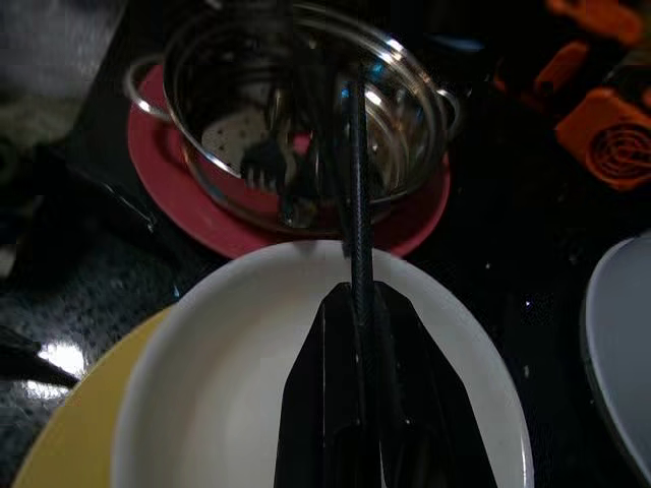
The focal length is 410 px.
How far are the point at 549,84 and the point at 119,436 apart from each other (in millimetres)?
433

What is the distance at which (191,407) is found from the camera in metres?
0.170

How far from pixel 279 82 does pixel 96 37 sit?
0.154 m

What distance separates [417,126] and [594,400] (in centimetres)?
19.7

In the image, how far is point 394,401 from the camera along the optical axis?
6.7 centimetres

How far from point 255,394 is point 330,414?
13.6 centimetres

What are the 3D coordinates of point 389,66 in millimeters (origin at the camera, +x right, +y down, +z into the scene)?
(44, -121, 288)

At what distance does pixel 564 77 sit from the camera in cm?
37.9

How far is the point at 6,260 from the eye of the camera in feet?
0.681

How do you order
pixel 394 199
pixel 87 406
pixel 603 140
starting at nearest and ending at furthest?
pixel 87 406 < pixel 394 199 < pixel 603 140

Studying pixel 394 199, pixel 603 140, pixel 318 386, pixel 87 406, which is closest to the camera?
pixel 318 386

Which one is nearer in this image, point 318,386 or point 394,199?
point 318,386

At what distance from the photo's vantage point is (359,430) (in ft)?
0.204

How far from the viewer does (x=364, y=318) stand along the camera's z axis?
3.45 inches

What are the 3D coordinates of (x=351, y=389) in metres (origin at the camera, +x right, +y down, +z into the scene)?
(0.004, 0.025, 0.067)

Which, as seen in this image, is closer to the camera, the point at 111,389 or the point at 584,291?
the point at 111,389

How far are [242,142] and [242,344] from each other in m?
0.137

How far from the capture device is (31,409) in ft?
0.606

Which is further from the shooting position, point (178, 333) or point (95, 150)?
point (95, 150)

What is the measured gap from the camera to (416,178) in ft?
0.796

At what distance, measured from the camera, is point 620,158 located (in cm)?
35.6

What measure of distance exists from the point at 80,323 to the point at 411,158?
0.213m

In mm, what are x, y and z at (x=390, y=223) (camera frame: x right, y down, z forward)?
(41, -10, 262)
